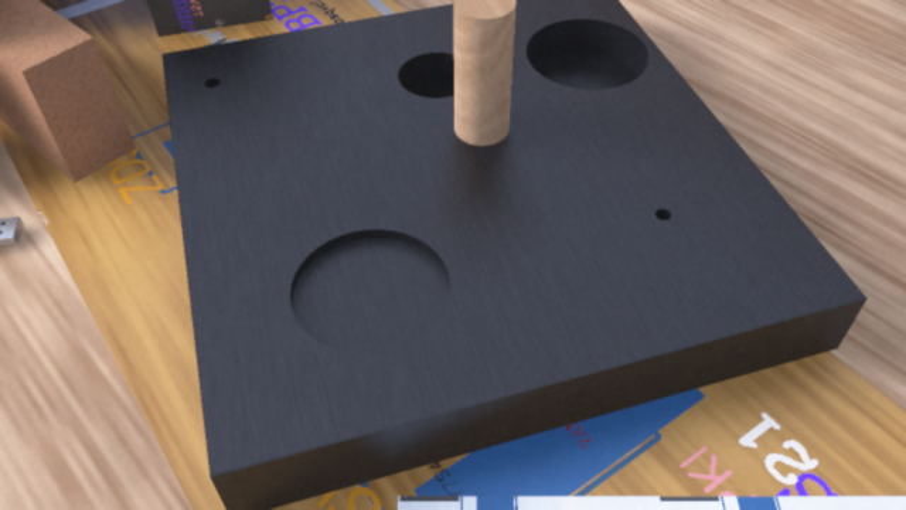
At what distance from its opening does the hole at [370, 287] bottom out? 0.4 cm.
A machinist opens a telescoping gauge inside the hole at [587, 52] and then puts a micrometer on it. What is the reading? 5.5 cm.
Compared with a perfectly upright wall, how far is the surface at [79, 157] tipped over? 0°.
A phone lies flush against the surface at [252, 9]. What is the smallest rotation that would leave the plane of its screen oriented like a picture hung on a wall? 0°.
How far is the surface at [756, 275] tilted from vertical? 90°.
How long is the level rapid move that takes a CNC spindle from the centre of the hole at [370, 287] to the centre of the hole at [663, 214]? 10.9 cm.
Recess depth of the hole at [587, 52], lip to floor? 1.8 cm.
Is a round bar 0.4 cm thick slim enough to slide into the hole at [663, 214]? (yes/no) Yes.
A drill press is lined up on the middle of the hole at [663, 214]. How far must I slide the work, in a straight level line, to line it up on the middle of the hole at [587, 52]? 10.3 cm.
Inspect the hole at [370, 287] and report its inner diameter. 5.4 cm.
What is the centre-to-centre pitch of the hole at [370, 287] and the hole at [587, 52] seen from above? 16.2 cm.
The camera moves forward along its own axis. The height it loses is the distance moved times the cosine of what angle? 42°.
